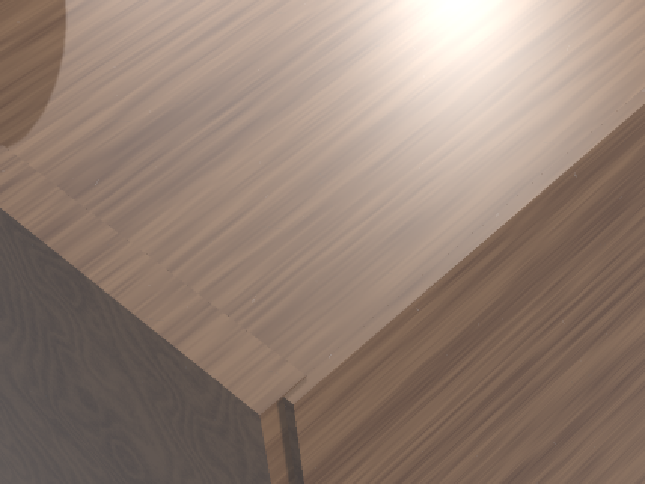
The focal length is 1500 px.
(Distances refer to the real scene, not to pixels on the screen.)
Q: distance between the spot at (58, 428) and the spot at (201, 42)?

14.2 cm.

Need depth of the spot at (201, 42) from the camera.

45.6 cm.

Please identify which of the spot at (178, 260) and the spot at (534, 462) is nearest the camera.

The spot at (178, 260).

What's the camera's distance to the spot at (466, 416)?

44.4 cm.

